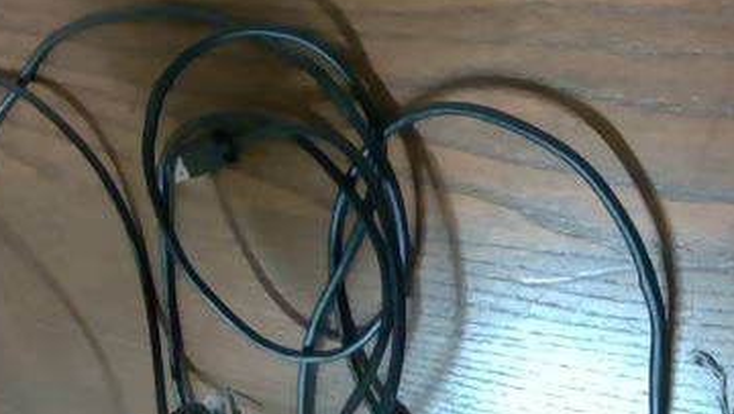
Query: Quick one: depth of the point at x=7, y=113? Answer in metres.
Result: The point at x=7, y=113 sits 0.365 m from the camera.
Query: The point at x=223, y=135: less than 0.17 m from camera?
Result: Nope
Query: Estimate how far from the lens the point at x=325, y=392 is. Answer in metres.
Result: The distance from the camera to the point at x=325, y=392 is 0.283 m.
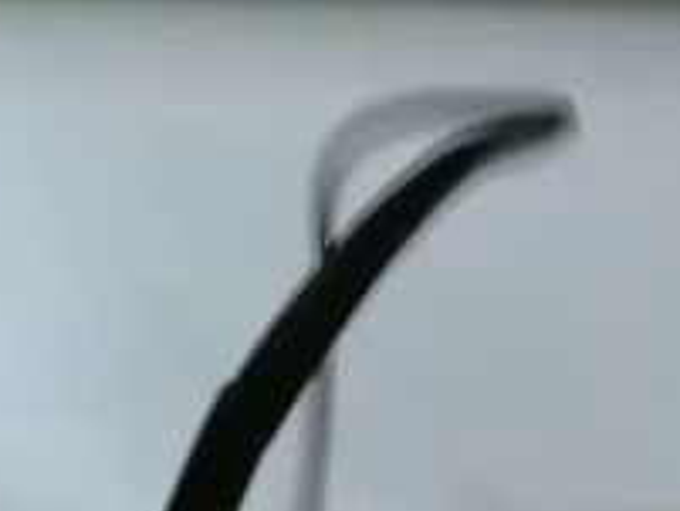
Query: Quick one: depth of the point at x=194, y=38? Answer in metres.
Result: The point at x=194, y=38 sits 0.538 m from the camera.
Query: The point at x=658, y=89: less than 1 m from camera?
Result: Yep
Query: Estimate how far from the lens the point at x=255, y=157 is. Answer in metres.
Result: The distance from the camera to the point at x=255, y=157 is 0.580 m.
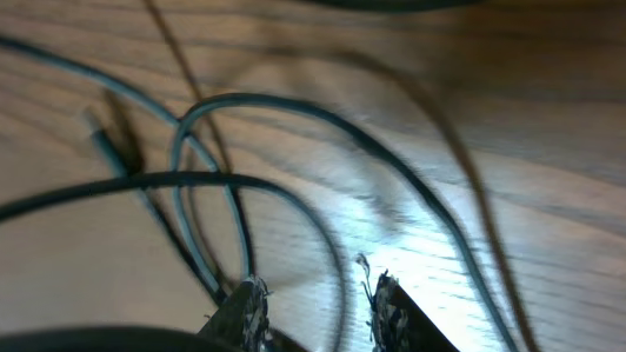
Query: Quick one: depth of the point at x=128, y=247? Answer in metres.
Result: The point at x=128, y=247 sits 0.224 m from the camera.
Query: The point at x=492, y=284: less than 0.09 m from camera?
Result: Nope
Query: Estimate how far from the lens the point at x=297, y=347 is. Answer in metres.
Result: The distance from the camera to the point at x=297, y=347 is 0.192 m.
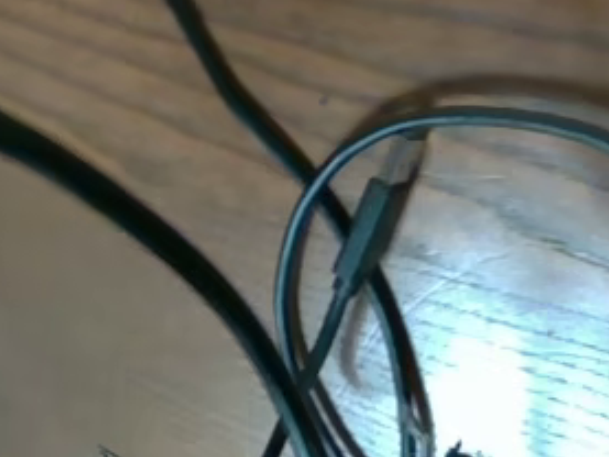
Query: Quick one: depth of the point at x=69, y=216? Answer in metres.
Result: The point at x=69, y=216 sits 0.261 m from the camera.
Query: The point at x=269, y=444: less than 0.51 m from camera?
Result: Yep
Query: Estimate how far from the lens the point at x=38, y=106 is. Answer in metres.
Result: The distance from the camera to the point at x=38, y=106 is 0.254 m.
